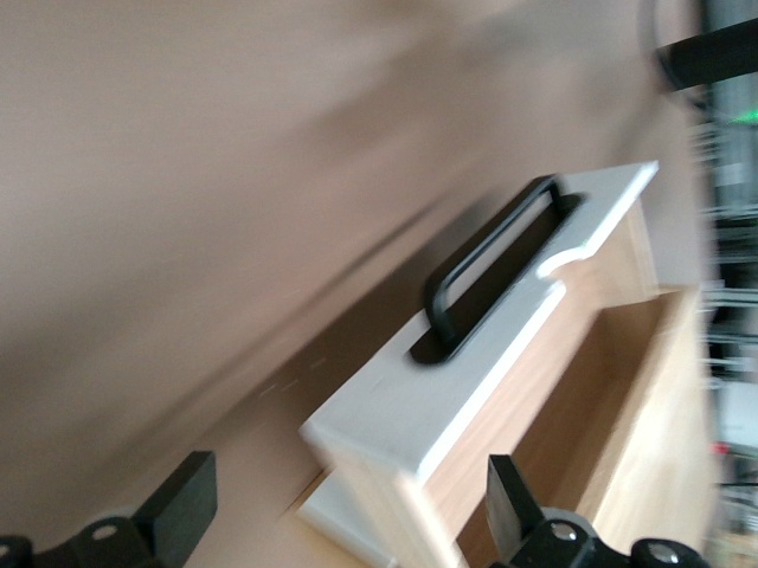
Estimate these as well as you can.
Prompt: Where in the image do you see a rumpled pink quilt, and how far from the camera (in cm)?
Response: Not in view.

